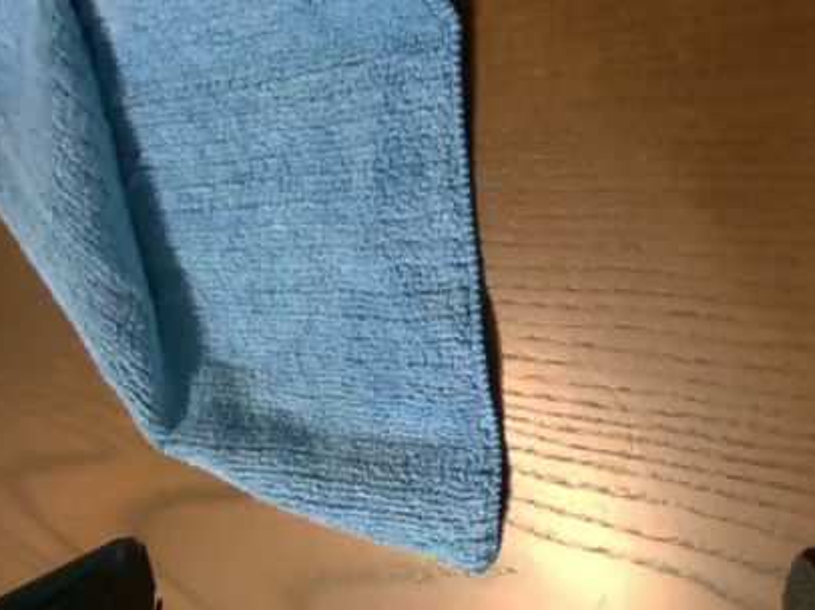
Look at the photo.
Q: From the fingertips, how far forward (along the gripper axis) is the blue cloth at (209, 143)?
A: 6.3 in
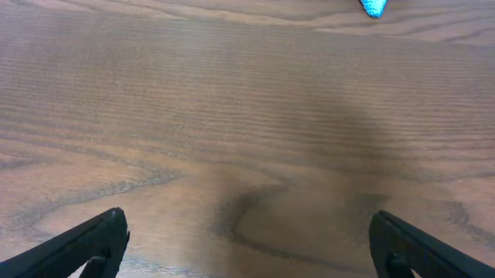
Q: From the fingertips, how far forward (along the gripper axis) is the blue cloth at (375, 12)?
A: 9.6 in
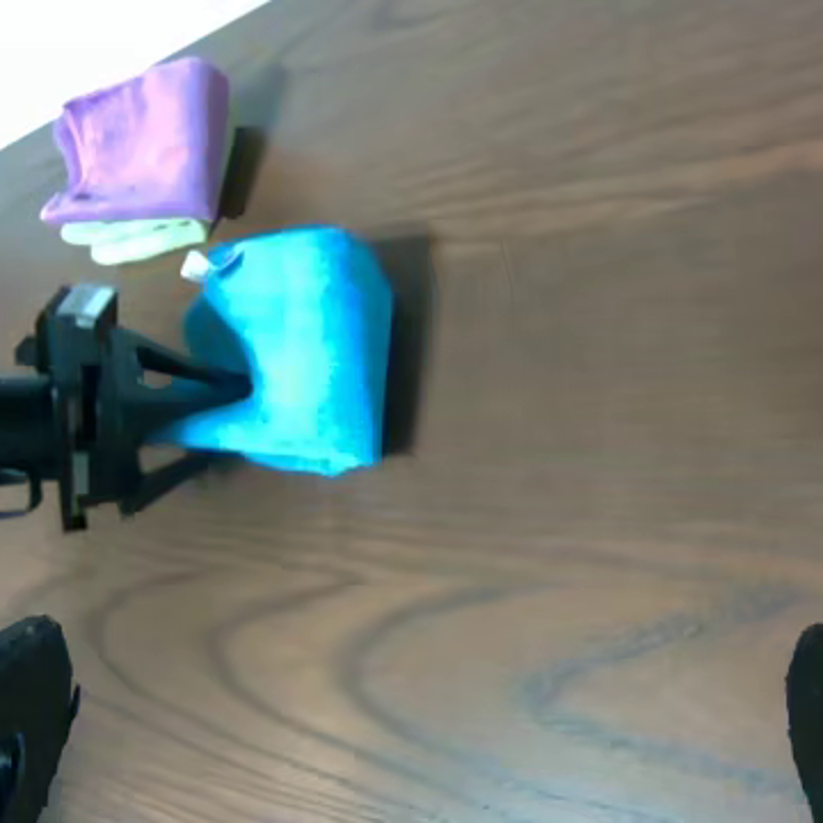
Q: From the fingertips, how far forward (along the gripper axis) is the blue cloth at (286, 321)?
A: 11.2 in
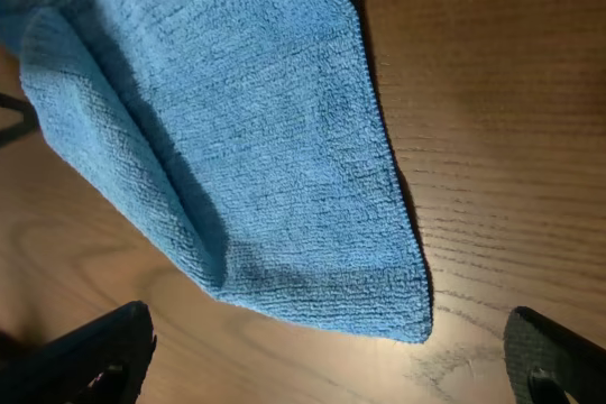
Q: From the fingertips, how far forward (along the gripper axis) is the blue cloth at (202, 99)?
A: 5.8 in
